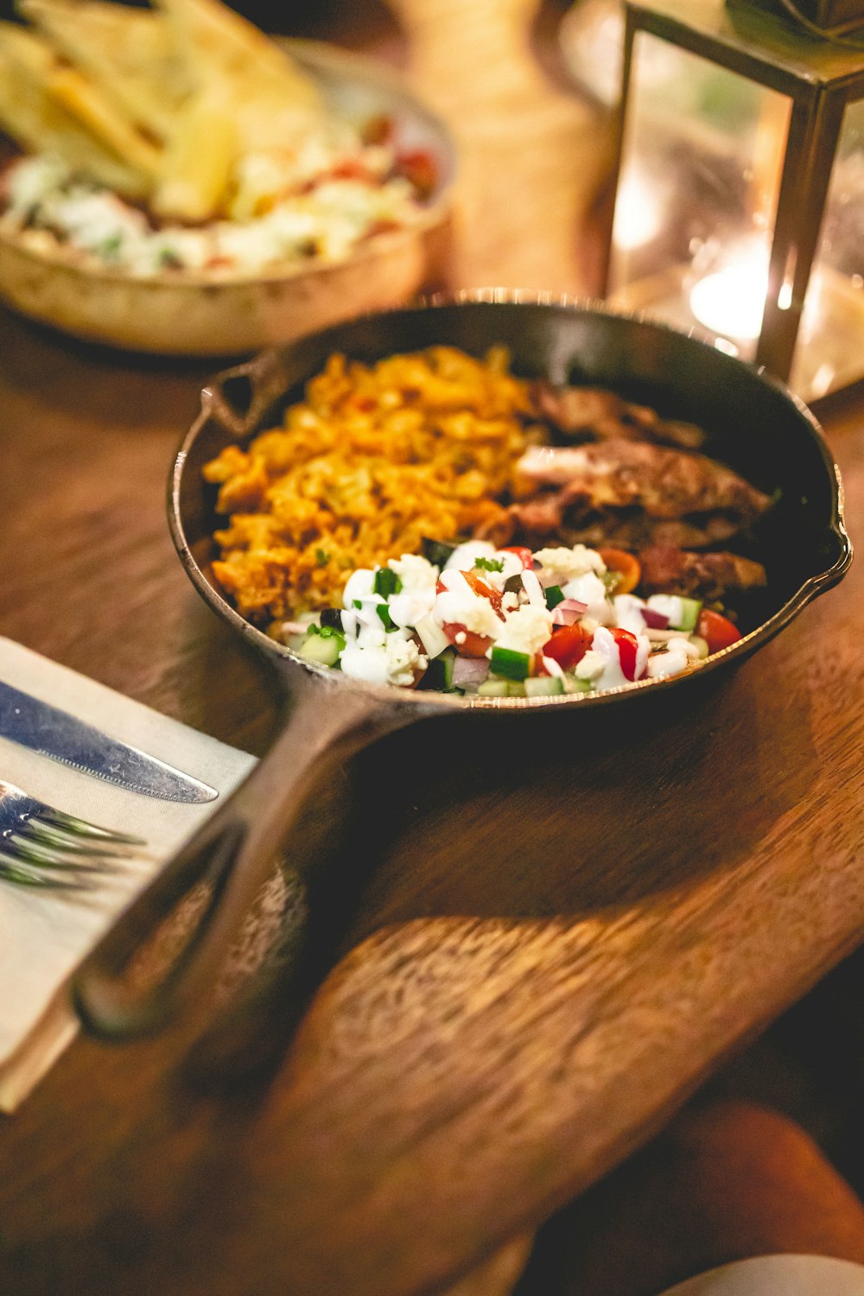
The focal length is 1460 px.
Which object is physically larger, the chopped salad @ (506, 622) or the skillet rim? the skillet rim
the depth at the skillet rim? approx. 36.5 cm
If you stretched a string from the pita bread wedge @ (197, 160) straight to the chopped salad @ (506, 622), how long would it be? approx. 29.4 cm
